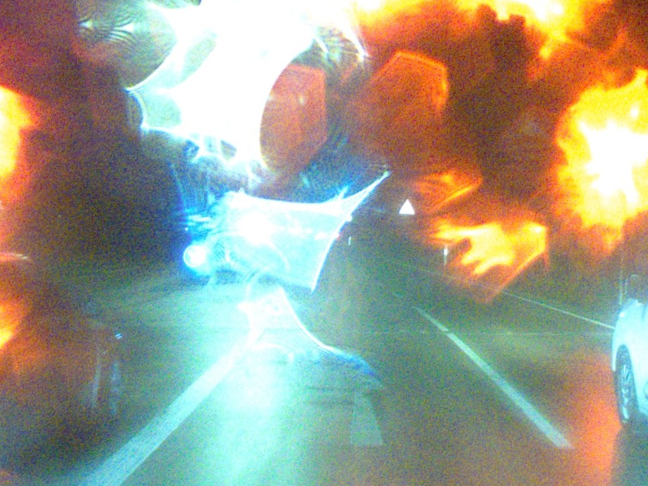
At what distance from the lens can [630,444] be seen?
8010mm

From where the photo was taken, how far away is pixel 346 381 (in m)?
11.5

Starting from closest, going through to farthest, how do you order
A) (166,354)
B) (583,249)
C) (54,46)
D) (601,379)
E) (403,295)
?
(601,379) → (54,46) → (583,249) → (166,354) → (403,295)

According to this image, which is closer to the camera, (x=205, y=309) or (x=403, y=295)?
(x=205, y=309)

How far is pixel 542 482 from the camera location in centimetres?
681

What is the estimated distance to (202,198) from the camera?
33.4 metres

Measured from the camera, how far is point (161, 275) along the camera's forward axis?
33.3 metres

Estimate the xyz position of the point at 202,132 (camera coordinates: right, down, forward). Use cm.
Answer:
(-365, -320, 3331)

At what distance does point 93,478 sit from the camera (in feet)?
22.9

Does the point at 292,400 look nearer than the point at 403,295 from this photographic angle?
Yes

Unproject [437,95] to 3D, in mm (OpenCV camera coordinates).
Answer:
(7409, -9210, 70720)

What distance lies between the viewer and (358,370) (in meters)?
12.2

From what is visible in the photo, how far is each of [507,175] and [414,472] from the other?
47721 millimetres

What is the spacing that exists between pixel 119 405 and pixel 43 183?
4647 mm

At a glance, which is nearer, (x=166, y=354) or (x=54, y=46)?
(x=54, y=46)

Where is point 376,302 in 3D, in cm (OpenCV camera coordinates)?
(292, 312, 5964)

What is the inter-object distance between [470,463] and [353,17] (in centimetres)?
1530

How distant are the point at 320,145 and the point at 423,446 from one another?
111 ft

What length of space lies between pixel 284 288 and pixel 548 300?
17.6 metres

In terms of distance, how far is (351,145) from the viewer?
59796mm

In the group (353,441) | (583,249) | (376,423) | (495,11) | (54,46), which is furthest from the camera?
(583,249)

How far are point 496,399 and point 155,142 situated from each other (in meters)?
24.1

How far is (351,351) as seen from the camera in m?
14.3
